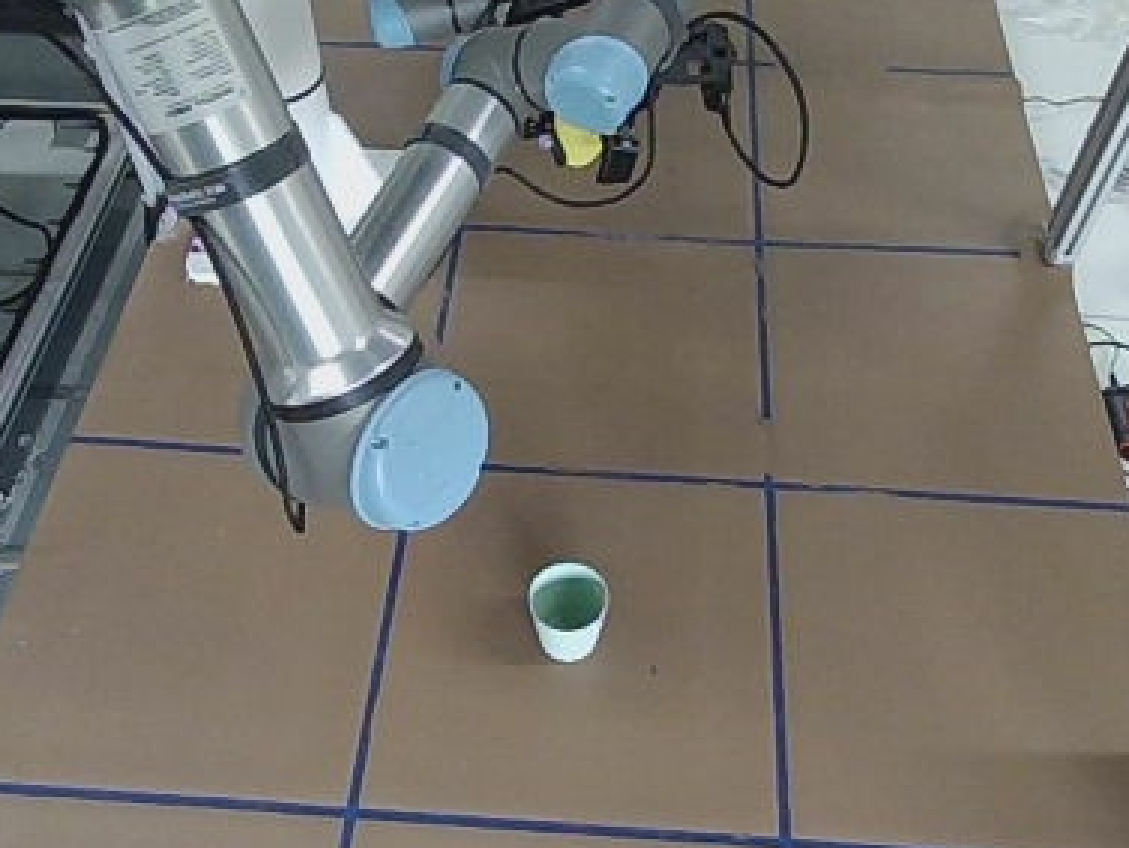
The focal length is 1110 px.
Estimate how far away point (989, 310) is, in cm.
140.0
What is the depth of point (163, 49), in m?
0.62
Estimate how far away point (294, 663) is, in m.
1.11
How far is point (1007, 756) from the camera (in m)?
1.06
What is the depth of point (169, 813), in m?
1.02
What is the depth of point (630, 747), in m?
1.06
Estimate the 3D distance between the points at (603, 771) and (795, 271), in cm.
73.0
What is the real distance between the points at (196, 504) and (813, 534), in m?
0.68
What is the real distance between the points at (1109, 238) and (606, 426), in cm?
87.7
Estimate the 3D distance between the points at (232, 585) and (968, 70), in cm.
133.4
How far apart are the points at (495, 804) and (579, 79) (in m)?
0.64
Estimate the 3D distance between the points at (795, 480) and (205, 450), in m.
0.67
